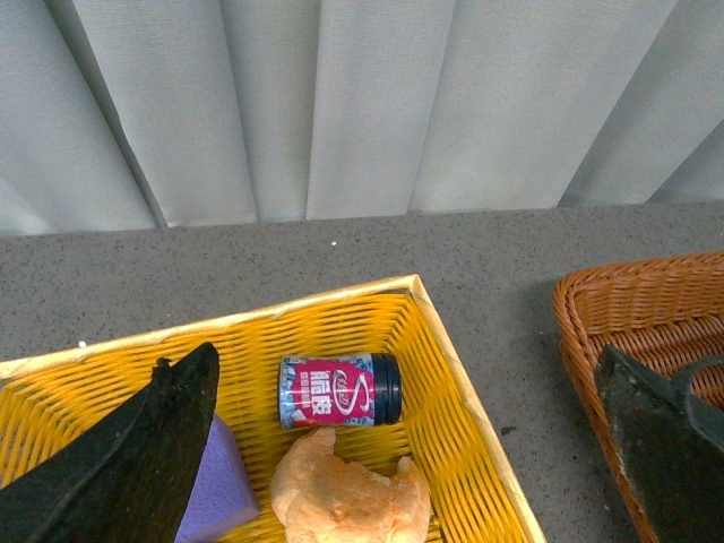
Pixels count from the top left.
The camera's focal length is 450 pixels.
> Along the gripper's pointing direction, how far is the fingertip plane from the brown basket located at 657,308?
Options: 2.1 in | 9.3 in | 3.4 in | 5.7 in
9.3 in
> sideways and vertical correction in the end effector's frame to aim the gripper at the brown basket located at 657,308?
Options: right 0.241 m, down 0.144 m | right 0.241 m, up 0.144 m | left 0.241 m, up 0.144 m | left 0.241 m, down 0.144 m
right 0.241 m, down 0.144 m
